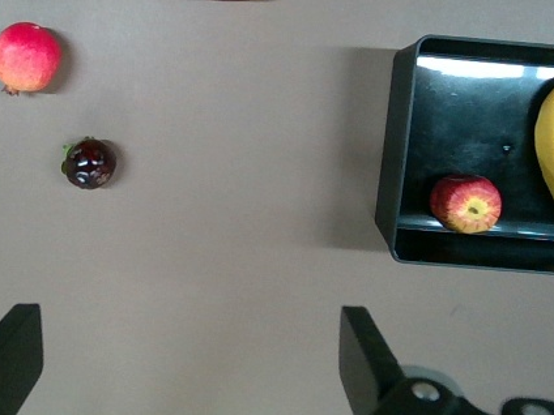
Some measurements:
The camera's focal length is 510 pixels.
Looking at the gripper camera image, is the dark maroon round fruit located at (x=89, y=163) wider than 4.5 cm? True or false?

true

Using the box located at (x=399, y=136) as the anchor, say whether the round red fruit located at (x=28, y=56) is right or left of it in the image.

left

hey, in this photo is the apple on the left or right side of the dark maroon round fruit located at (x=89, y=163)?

right

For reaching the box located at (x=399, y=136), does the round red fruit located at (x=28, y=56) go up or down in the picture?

down

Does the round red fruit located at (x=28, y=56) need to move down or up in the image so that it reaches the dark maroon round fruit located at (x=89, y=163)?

down

